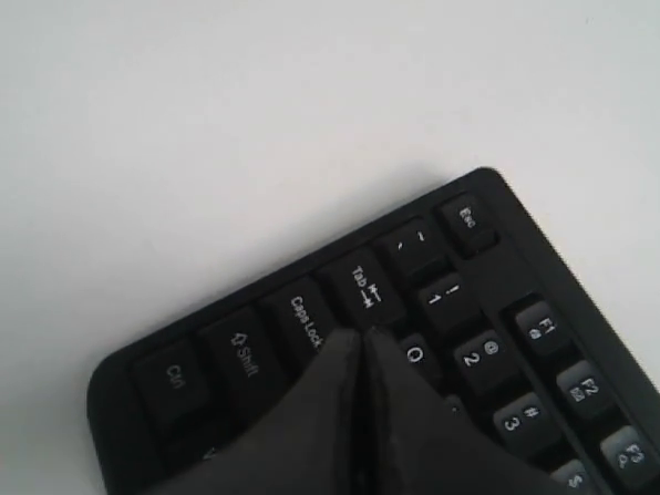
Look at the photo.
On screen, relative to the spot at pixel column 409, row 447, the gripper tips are higher.
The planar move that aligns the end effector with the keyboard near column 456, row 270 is 0.029 m right and 0.010 m up.
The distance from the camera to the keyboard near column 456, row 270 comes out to 0.160 m.
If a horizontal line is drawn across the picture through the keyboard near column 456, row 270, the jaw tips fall below it.
